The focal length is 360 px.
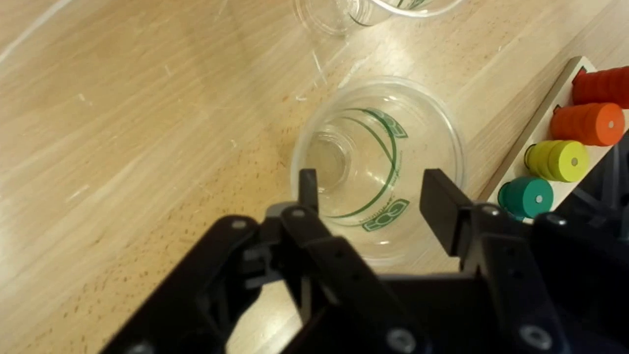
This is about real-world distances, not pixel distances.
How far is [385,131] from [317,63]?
3.11 inches

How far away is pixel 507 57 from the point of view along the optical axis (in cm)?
33.4

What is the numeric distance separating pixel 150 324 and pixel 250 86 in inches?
8.73

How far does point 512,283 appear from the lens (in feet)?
0.268

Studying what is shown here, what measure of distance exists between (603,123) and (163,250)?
14.53 inches

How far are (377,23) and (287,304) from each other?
24.1 cm

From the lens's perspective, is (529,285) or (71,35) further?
(71,35)

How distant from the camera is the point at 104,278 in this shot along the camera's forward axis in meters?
0.252

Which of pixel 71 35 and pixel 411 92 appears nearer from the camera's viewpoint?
pixel 71 35

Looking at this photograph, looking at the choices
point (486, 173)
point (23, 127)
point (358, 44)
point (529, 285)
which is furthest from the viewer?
point (486, 173)

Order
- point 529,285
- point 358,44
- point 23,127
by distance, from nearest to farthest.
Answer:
point 529,285 → point 23,127 → point 358,44

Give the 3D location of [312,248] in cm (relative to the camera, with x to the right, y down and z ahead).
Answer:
(-0.1, 1.8, 9.4)

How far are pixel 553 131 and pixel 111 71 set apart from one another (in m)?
0.377

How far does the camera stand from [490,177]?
0.334 metres

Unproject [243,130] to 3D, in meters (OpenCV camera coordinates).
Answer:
(-0.055, -0.037, 0.273)

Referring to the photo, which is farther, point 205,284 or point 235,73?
point 235,73

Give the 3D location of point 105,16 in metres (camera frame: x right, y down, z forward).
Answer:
(-0.144, -0.111, 0.247)

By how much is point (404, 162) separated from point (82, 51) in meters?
0.253

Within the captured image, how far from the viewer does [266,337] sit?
0.283 m

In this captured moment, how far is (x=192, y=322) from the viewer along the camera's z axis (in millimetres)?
77

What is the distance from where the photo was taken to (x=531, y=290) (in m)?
0.079

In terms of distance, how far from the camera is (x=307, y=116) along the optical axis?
28.6 cm

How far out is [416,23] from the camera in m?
0.308
